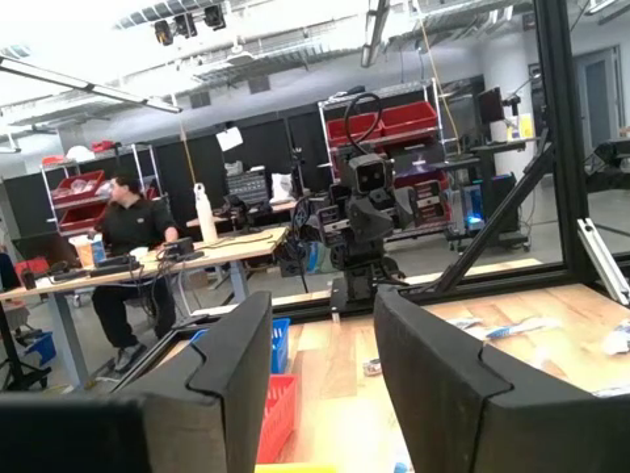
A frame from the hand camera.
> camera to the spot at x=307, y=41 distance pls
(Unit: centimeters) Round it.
426
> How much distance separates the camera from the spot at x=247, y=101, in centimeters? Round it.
449
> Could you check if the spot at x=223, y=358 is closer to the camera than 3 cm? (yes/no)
No
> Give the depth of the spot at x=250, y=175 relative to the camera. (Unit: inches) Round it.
150
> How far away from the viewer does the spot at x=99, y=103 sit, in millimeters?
4334
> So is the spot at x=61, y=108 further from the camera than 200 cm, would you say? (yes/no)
Yes
